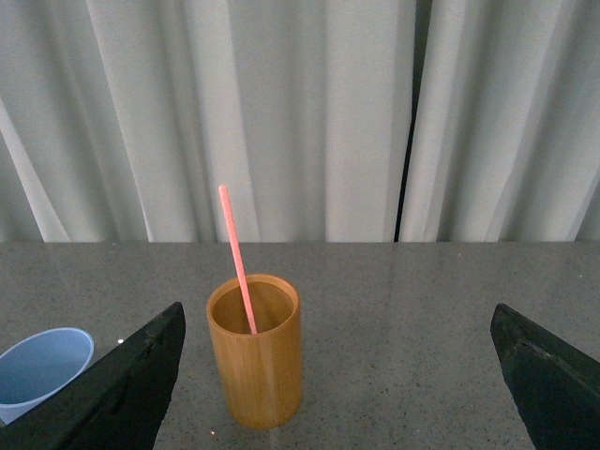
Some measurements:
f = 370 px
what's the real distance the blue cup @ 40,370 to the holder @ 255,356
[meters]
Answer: 0.199m
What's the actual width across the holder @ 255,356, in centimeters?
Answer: 7.3cm
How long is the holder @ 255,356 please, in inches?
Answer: 5.7in
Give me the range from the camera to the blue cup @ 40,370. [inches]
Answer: 12.9in
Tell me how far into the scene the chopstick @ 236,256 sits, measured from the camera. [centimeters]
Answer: 34.0cm
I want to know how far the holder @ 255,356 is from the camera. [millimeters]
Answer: 298mm
